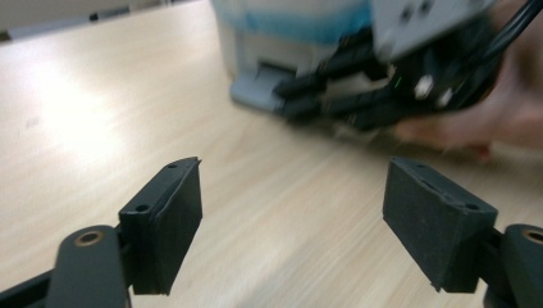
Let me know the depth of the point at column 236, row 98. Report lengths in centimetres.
25.5

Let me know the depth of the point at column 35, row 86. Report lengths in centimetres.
27.5

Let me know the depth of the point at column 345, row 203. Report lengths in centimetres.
18.8

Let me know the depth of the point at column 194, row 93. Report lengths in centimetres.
27.4

